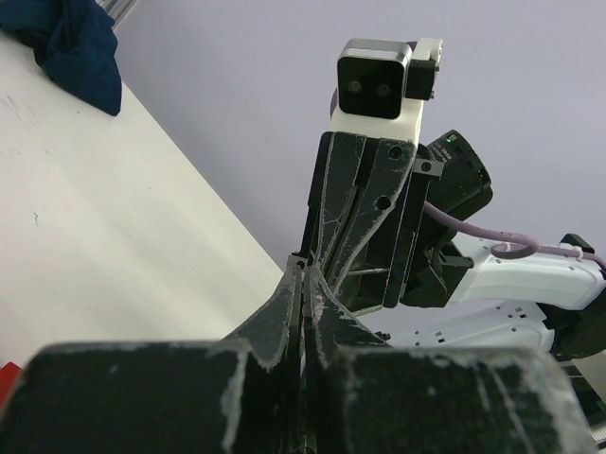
Could you check if the spot at 359,234 is closer to the camera than 10 cm?
Answer:
nope
what depth is the spot at 382,230 at
Round it.
Answer:
22 cm
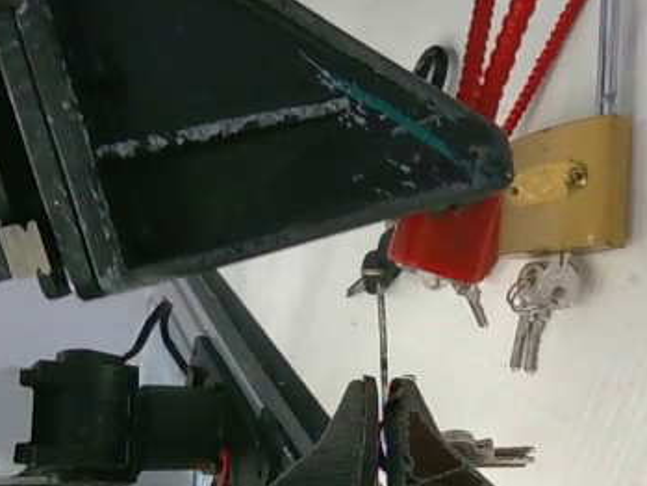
Could you check if the spot at 523,470 is closer to the camera than 18 cm?
Answer:
nope
what depth is the spot at 532,236 at
Round it.
Answer:
26 cm
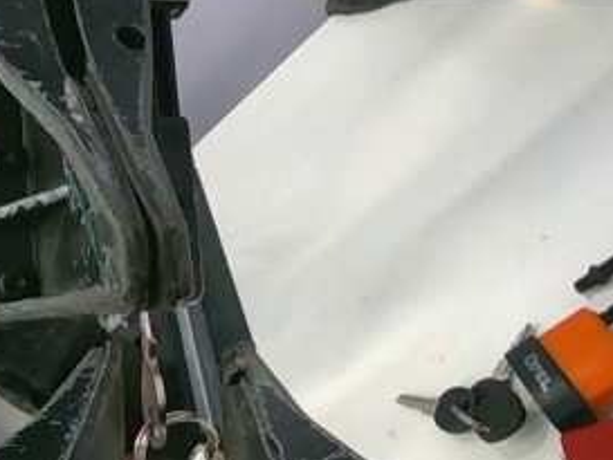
Could you check if the spot at 288,254 is closer to the camera than 39 cm?
Answer:
nope
what depth is the spot at 223,1 at
Round it.
Answer:
76 cm
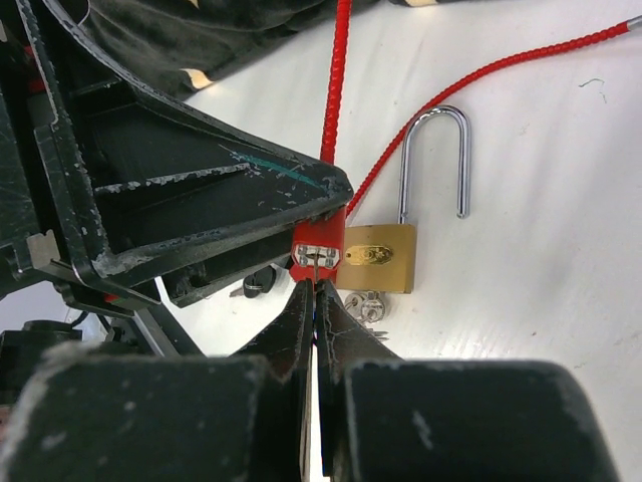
Could you check if the spot at 109,450 is closer to the camera than 4 cm?
Answer:
yep
what depth is the spot at 187,61 at
Round it.
Answer:
44 cm
